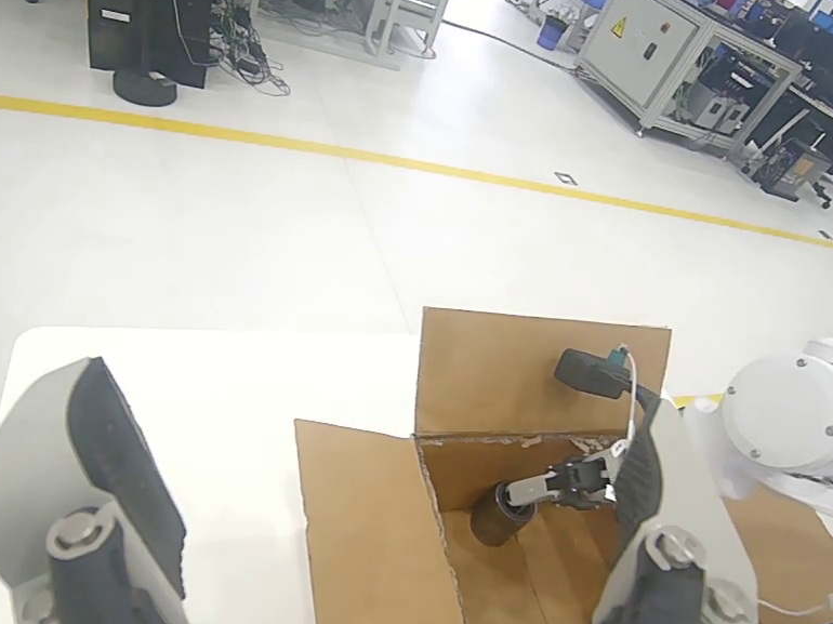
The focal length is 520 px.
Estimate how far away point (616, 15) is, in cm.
419.6
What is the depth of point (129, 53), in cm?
210.7
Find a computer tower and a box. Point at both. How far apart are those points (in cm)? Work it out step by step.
Computer tower: pixel (148, 8), depth ≈ 201.7 cm
Box: pixel (422, 614), depth ≈ 35.6 cm
Offset in the image plane ≈ 194.9 cm
Depth offset = 201.7 - 35.6 = 166.1 cm
Total distance = √(offset in the image plane² + depth offset²) = √(194.9² + 166.1²) = 256.1 cm
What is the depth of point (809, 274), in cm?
351.5
